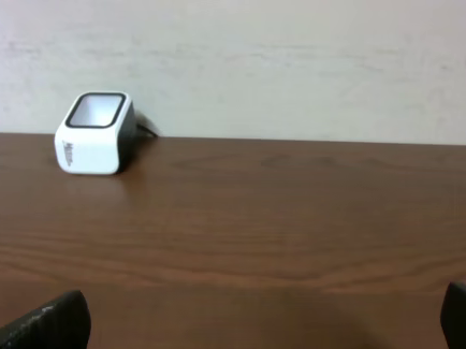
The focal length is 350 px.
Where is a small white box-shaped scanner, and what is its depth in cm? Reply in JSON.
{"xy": [95, 134], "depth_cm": 46.5}
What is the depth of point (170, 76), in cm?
56.1
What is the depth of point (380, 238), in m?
0.38
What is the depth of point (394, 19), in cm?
50.7
